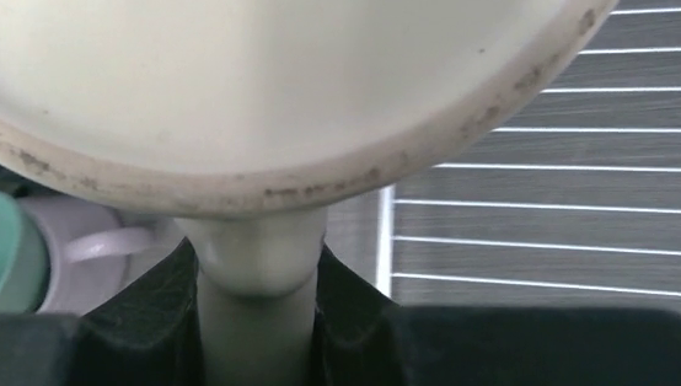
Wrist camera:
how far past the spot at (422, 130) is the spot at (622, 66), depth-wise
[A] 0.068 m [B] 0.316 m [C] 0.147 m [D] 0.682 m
[B]
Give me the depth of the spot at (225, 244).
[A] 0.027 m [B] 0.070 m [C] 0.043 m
[B]
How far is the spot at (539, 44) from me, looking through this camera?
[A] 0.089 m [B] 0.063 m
[B]
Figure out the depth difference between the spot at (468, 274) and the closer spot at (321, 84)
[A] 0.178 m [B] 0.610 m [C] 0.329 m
[C]
